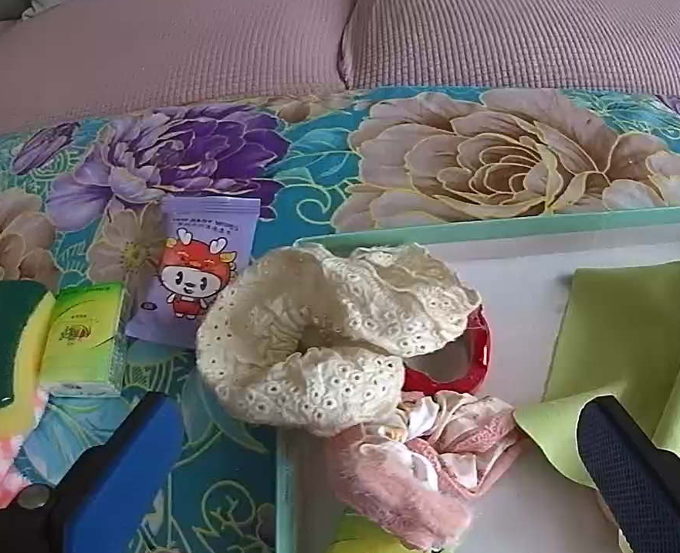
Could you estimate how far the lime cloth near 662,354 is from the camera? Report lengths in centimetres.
18.1
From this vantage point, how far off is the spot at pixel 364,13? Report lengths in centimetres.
50.4
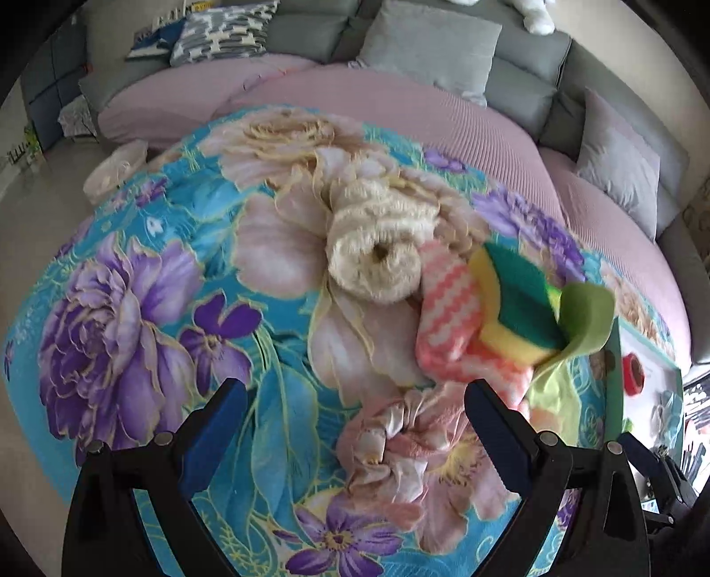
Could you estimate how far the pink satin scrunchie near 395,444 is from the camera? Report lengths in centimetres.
14.0
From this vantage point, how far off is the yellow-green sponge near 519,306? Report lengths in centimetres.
16.4
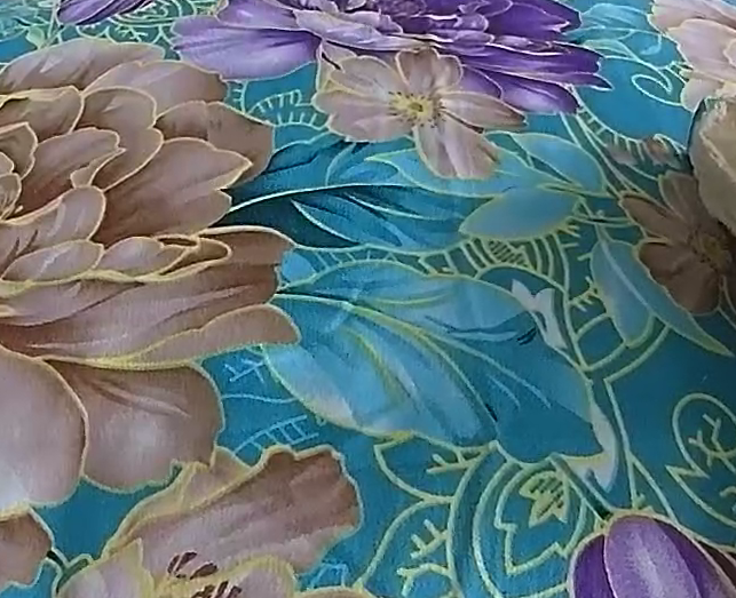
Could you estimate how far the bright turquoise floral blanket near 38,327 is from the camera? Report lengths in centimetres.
22.0
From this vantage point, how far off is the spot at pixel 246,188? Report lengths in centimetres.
25.8
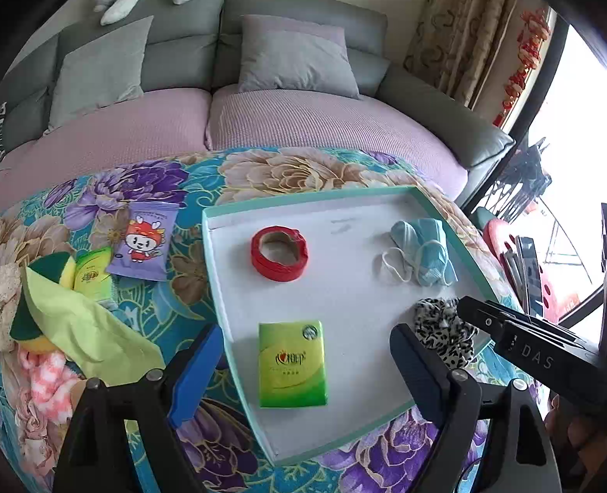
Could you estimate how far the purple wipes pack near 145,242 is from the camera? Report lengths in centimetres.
19.2
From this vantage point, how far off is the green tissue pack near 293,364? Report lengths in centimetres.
15.1
